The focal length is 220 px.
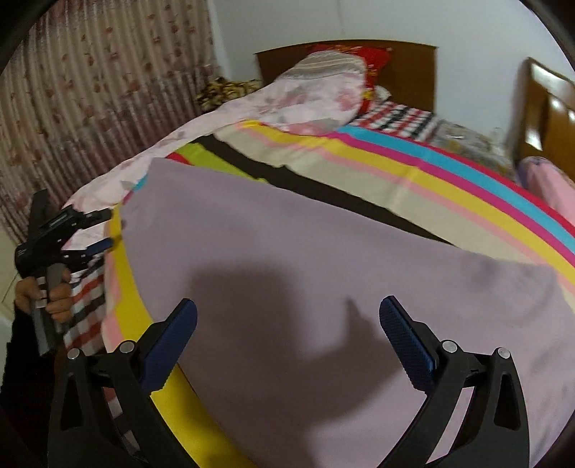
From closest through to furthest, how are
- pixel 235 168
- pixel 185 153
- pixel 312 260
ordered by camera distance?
pixel 312 260, pixel 235 168, pixel 185 153

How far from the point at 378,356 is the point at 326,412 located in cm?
5.5

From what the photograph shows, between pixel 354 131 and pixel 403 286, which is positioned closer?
pixel 403 286

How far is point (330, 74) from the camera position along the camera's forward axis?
0.923m

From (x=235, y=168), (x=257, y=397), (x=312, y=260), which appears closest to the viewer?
(x=257, y=397)

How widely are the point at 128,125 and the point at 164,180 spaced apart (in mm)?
1650

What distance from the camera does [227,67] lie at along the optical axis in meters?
1.776

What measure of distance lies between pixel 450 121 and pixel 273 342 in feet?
5.119

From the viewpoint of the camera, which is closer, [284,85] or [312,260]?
[312,260]

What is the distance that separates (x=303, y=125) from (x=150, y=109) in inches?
59.87

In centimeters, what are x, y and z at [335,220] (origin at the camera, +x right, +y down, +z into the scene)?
(5.0, -1.9, 23.4)

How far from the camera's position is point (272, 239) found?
0.755ft

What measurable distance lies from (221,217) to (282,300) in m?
0.140

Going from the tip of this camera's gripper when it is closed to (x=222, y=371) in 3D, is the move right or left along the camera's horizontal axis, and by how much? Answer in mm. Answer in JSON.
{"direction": "left", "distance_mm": 51}

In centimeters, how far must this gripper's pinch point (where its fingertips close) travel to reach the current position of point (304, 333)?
4.6

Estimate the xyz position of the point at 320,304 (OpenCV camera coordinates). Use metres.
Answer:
(0.026, 0.052, 0.172)

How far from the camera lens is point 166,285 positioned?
207 millimetres

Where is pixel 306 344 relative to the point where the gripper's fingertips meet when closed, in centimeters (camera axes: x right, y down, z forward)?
(1.2, 4.1, 2.1)

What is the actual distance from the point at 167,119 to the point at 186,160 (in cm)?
168.5

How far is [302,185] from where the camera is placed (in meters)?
0.296

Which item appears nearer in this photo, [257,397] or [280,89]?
[257,397]

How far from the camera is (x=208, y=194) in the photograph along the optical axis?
30.4cm

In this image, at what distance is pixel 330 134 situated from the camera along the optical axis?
1.351 ft

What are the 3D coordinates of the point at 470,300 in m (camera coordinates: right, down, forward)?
(0.161, 0.054, 0.143)

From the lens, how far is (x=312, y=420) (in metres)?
0.110

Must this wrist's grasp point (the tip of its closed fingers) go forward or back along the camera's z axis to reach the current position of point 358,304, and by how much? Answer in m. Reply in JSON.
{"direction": "forward", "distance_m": 0.037}

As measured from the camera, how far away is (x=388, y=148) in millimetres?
351
